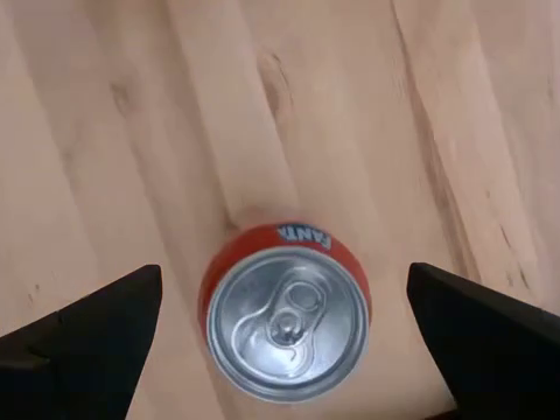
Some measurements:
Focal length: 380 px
* **nearer item, pixel [551, 162] vs pixel [450, 305]:** Pixel [450, 305]
* **the orange can depth estimate:** 12 centimeters
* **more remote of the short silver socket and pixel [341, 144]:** Not in view
